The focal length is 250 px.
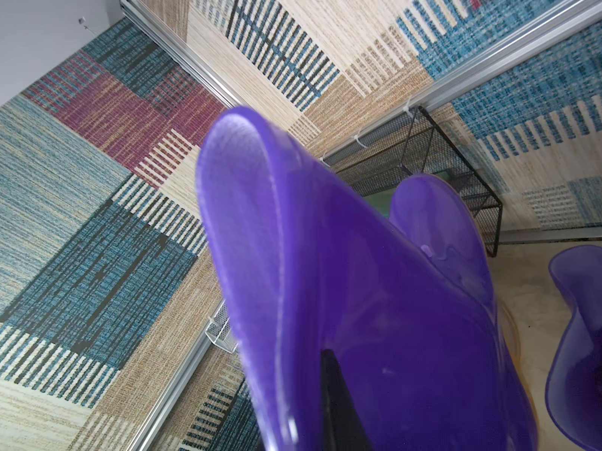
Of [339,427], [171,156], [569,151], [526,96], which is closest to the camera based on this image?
[339,427]

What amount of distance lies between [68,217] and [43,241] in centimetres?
5.4

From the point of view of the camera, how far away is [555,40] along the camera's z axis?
0.282m

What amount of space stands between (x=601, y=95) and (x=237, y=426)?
902 mm

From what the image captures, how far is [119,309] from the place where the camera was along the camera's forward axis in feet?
1.807

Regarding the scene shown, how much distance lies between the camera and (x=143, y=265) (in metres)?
0.577

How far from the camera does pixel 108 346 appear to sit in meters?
0.536

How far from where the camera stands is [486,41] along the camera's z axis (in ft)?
1.093

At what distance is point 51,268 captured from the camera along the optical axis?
19.92 inches

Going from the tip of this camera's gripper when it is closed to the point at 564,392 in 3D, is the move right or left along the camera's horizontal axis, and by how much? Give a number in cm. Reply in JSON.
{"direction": "right", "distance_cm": 20.2}

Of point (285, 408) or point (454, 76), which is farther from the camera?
point (454, 76)

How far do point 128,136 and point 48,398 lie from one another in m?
0.496

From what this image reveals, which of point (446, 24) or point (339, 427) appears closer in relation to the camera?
point (339, 427)

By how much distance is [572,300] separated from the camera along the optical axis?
21.6cm

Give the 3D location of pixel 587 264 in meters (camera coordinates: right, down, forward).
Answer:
(0.264, 0.033, 0.221)

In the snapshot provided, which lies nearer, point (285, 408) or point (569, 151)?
point (285, 408)

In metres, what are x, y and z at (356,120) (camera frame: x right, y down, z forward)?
(0.123, -0.217, 0.553)

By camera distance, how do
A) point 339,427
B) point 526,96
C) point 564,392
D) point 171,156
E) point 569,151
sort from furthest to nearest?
point 171,156, point 569,151, point 526,96, point 564,392, point 339,427

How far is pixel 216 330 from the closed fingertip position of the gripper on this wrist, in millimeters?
574

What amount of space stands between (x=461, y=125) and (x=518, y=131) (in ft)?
0.282

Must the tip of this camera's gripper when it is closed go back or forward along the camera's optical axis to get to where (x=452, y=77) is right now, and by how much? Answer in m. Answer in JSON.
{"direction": "forward", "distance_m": 0.277}

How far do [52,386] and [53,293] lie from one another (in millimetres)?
158

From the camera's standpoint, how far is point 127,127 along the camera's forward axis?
0.585 meters

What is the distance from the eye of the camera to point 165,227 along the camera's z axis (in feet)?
1.983

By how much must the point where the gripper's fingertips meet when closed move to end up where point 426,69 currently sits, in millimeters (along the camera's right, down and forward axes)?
(199, -287, 305)

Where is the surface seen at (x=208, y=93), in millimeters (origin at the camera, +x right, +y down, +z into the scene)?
(-242, -324, 678)

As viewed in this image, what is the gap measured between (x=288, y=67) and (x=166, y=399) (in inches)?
27.80
